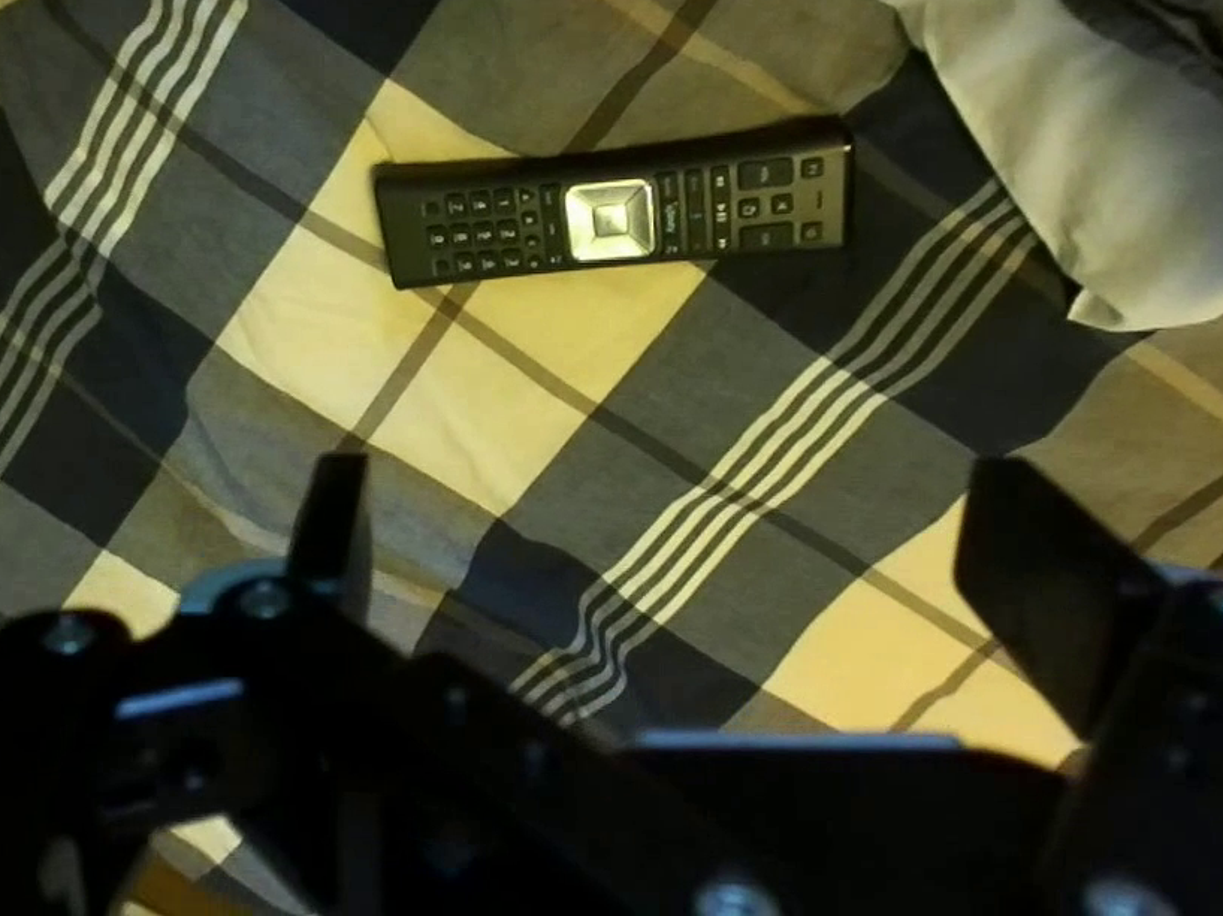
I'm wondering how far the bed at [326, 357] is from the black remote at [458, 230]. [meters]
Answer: 0.09 meters
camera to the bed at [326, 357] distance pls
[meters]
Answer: 0.50 meters
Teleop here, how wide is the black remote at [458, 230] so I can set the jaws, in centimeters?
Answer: 5 centimeters
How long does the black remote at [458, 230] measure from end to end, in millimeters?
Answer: 188 millimeters
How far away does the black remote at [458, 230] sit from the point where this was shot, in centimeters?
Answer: 45 centimeters
